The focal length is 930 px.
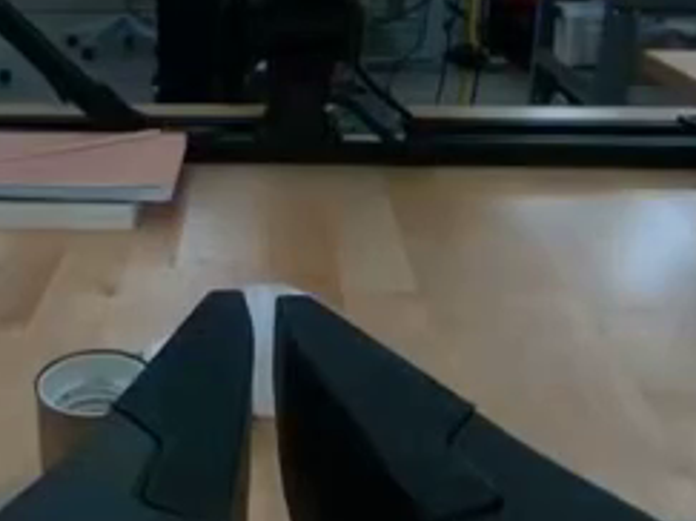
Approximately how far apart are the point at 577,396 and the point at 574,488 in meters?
0.418

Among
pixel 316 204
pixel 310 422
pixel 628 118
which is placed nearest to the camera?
pixel 310 422

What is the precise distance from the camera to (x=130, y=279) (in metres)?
0.556

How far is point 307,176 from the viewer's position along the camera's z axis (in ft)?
2.431

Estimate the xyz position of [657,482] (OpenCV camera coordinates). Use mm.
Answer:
(122, 89, 420)

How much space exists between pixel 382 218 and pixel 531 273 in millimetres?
114

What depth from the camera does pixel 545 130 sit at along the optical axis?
0.814m

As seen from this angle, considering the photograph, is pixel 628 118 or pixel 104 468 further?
pixel 628 118

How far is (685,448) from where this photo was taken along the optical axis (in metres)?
0.443

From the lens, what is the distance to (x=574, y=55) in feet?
9.069

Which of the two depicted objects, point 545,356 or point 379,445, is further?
point 545,356

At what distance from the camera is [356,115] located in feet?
2.578

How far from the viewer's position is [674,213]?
0.704 metres

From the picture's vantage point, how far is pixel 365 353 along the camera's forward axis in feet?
0.296

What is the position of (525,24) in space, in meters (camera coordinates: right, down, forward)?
(0.660, -0.906, 3.663)

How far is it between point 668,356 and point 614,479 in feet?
0.384

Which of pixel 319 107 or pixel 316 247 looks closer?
pixel 316 247

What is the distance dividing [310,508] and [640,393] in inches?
16.19

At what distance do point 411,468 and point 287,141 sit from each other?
699mm

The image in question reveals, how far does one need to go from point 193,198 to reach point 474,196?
0.207 metres

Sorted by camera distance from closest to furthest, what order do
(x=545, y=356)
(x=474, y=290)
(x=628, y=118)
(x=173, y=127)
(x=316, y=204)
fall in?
(x=545, y=356) < (x=474, y=290) < (x=316, y=204) < (x=173, y=127) < (x=628, y=118)

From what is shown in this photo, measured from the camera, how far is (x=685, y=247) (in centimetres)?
64.5

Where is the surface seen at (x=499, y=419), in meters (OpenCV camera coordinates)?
(0.065, 0.071, 0.451)
